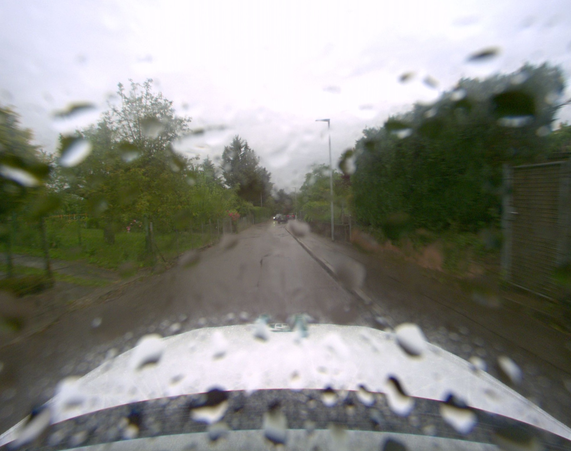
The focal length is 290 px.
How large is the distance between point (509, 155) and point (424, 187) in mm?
1453

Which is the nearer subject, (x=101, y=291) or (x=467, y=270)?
(x=467, y=270)

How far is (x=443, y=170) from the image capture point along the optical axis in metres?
4.95

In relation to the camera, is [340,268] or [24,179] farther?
[340,268]

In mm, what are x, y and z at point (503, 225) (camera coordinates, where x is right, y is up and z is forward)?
(3228, 0, 4330)

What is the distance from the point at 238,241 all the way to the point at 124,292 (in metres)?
11.6

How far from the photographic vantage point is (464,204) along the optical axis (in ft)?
15.6

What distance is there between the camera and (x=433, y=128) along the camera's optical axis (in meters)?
4.97

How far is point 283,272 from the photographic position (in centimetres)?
767

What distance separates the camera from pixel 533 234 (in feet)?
12.8

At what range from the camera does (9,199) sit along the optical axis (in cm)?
326

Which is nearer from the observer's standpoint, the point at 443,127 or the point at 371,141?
the point at 443,127

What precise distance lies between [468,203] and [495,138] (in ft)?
3.38

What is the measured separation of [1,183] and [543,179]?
6510 millimetres

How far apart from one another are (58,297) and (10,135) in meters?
2.40

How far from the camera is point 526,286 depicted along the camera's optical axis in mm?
4021

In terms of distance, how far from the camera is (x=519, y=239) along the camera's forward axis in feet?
13.6

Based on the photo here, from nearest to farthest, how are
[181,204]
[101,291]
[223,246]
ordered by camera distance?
[101,291]
[181,204]
[223,246]

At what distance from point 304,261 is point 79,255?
6577mm

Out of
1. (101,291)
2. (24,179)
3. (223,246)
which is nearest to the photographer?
(24,179)

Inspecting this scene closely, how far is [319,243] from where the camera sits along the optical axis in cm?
1404

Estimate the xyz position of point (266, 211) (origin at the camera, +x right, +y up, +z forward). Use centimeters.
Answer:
(-391, 270, 5632)

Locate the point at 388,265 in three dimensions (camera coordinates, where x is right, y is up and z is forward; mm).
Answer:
(2666, -1015, 7529)
